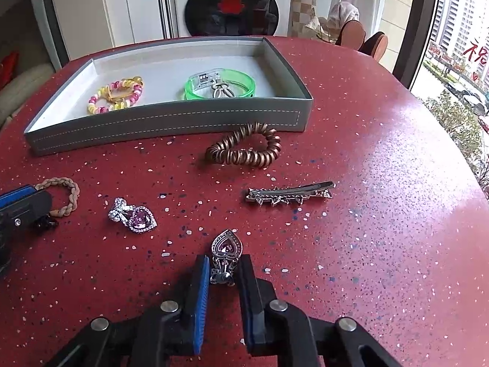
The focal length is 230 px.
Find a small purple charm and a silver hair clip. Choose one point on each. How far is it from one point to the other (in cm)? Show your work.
Small purple charm: at (141, 220), depth ~ 14.3 cm
Silver hair clip: at (319, 190), depth ~ 15.0 cm
Difference across the image ~ 12.2 cm
Depth difference = 15.0 - 14.3 = 0.7 cm
Total distance = sqrt(difference across the image**2 + depth difference**2) = sqrt(12.2**2 + 0.7**2) = 12.2 cm
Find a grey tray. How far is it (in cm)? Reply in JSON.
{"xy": [282, 101], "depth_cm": 17.0}
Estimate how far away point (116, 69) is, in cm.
30.8
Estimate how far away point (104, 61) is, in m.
0.29
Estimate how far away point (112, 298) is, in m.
0.12
